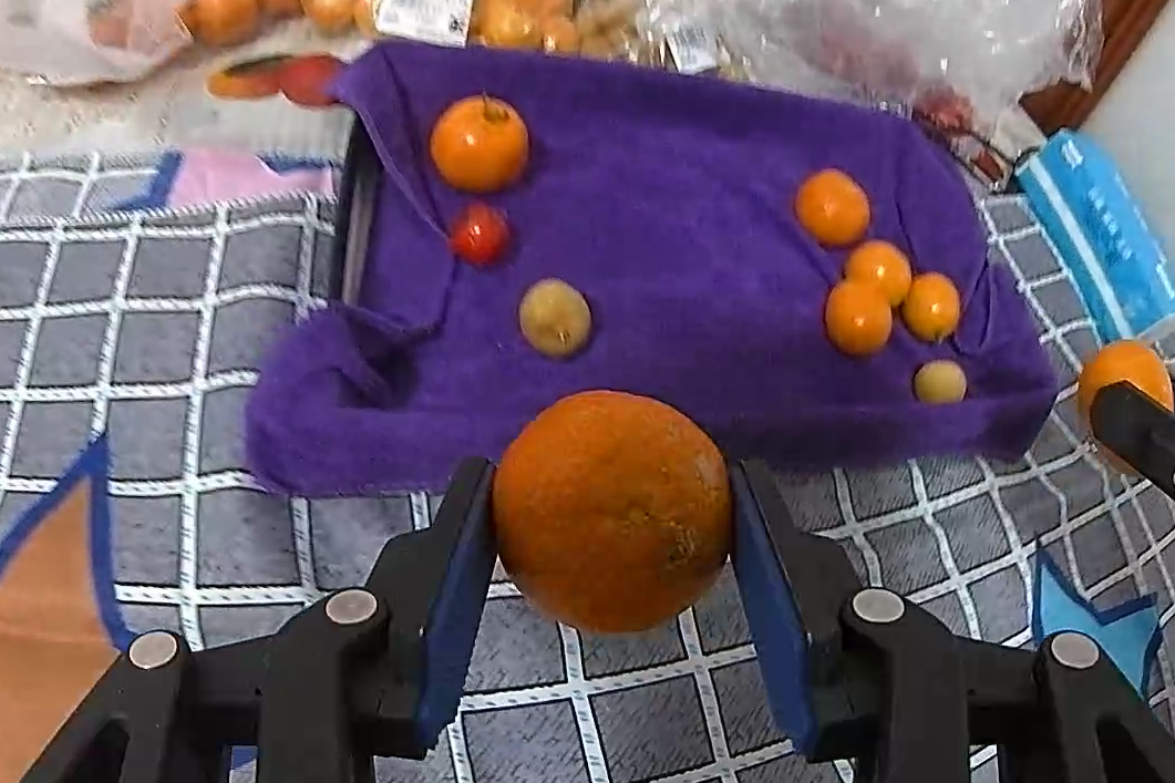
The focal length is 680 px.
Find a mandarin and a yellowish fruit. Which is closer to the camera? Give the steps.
Mandarin: pixel (480, 142), depth ≈ 28.0 cm
Yellowish fruit: pixel (554, 316), depth ≈ 24.9 cm
Comparison: 24.9 < 28.0
Closer: yellowish fruit
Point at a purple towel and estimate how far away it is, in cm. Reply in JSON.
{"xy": [680, 223], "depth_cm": 32.9}
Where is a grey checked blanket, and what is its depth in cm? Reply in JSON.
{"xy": [69, 333], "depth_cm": 20.9}
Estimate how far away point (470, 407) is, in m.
0.240
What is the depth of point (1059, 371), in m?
0.347
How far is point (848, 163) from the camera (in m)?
0.386
